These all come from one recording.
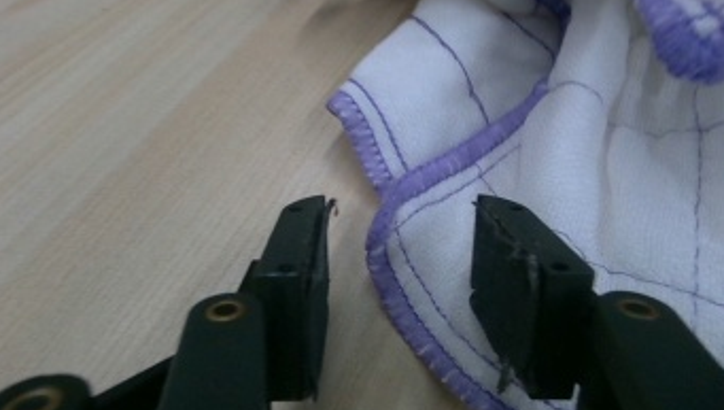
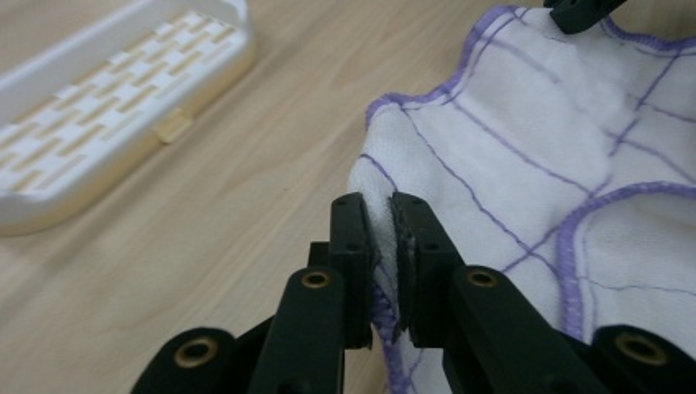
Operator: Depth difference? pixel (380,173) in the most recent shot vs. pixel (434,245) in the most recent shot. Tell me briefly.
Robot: Around 0.071 m, I think.
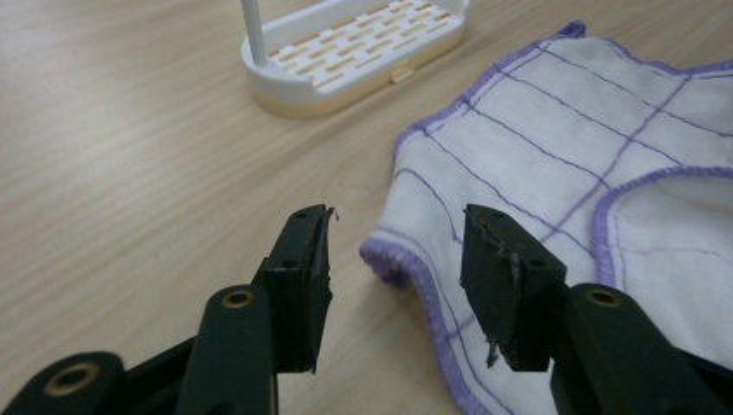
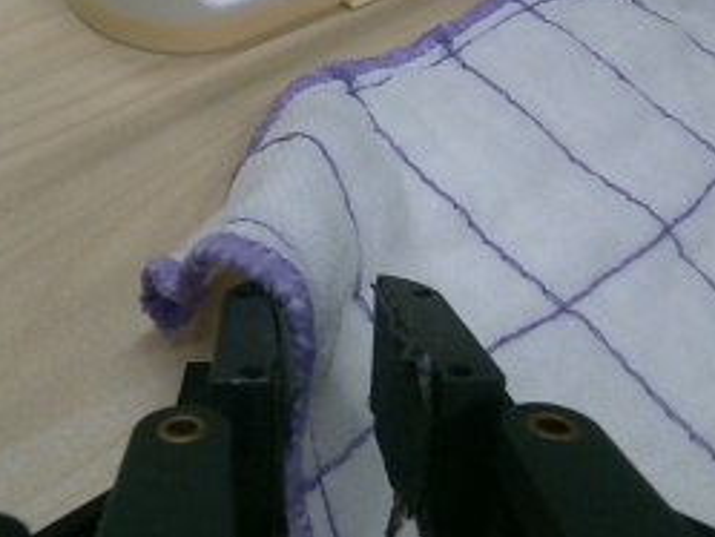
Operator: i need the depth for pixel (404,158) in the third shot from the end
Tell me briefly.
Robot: About 0.168 m from the camera.
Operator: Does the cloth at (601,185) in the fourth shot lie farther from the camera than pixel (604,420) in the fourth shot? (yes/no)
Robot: yes
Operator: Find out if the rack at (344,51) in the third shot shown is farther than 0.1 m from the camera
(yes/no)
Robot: yes
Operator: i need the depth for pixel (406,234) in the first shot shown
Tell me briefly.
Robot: It's roughly 0.124 m from the lens.
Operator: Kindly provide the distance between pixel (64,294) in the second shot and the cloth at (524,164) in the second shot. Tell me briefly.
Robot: It's about 0.209 m.
